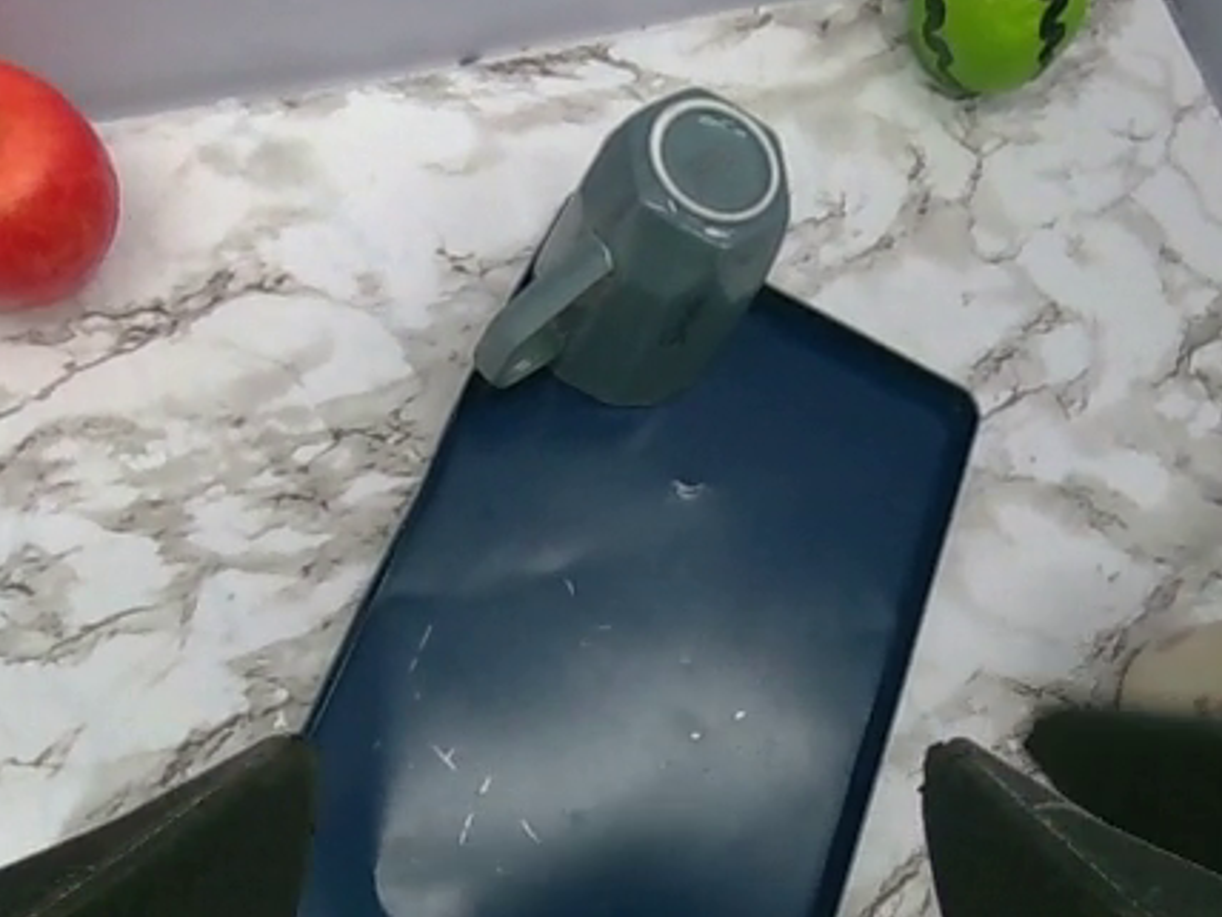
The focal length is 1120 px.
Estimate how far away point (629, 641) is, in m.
0.453
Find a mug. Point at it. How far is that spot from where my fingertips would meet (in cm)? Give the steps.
Where the fingertips would meet: at (616, 763), depth ~ 14.9 cm
Mug: at (652, 258), depth ~ 38.3 cm
Ahead = object depth - fingertip depth = 38.3 - 14.9 = 23.4 cm
Right of the fingertips ~ 0.2 cm
Down from the fingertips ~ -14.3 cm
Total distance = sqrt(ahead**2 + right**2 + down**2) = sqrt(23.4**2 + 0.2**2 + (-14.3)**2) = 27.4 cm
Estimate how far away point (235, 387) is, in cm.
42.5
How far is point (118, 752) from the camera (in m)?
0.386
